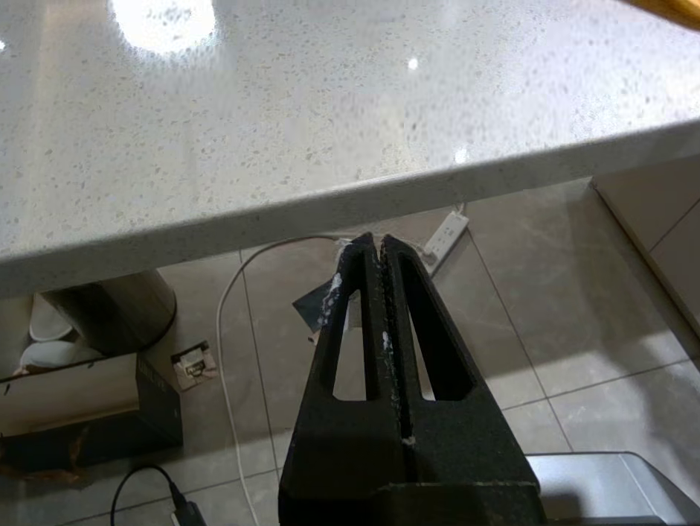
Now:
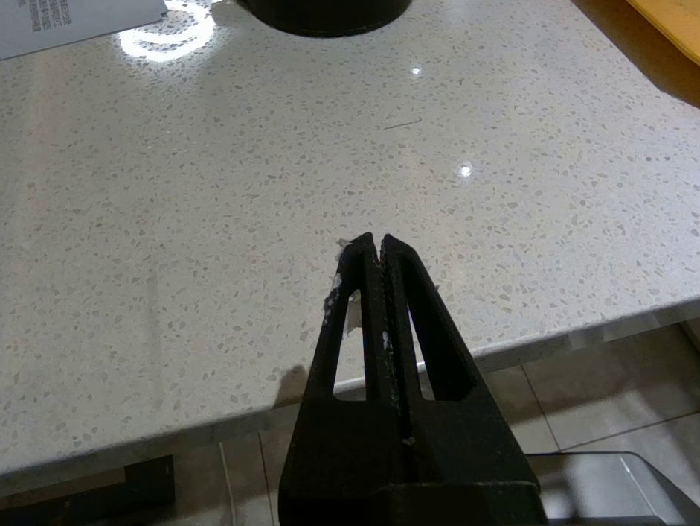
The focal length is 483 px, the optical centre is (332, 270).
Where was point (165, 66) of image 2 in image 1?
out of view
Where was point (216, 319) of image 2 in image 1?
[239, 147]
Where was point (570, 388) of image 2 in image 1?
[557, 341]
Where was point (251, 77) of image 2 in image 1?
out of view
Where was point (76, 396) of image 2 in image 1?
[131, 197]
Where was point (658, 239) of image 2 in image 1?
[594, 96]
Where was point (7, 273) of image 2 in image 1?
[70, 120]
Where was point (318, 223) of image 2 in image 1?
[320, 85]
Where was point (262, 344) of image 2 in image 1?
[276, 162]
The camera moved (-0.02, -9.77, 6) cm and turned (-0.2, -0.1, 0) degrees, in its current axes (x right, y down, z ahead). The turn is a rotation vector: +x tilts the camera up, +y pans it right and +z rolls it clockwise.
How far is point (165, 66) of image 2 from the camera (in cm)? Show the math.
In image 1: out of view, so can't triangulate
Estimated depth ≈ 32.4 cm
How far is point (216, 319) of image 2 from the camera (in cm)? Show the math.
In image 1: (239, 147)
Lens distortion: small
With the camera's turn undone = (239, 147) rotated by (0.2, 0.1, 0) degrees = (240, 145)
Disparity in y = 145 − 319 = -174 px
Pixels from centre = 145 − 270 = -125 px
Depth = (focal length × move down − pixels from centre × move ahead) / disparity = (483 × (-9.77) − (-125) × 6) / (-174) = (-4718.91 − (-750)) / (-174) = -3968.91 / (-174) = 22.8 cm
